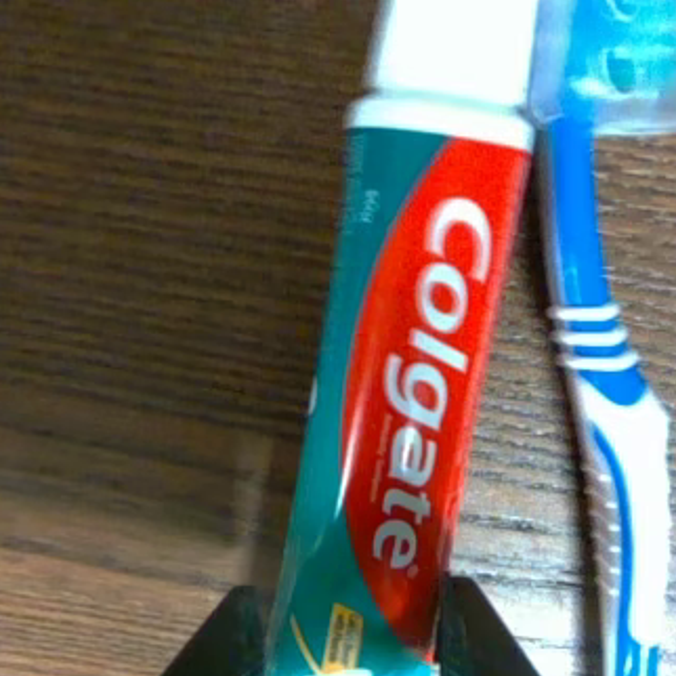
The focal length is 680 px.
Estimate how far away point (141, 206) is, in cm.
10.2
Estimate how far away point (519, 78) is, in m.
0.08
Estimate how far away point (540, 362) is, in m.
0.10
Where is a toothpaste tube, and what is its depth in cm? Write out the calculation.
Position in the image: (439, 131)
Opposite edges: (319, 362), (479, 387)
Size in the image = sqrt((479 - 319)^2 + (387 - 362)^2) = 162 px
Actual size: about 2.0 cm
Depth = focal length * actual size / size in the image = 680 * 2.0 / 162 = 8.4 cm
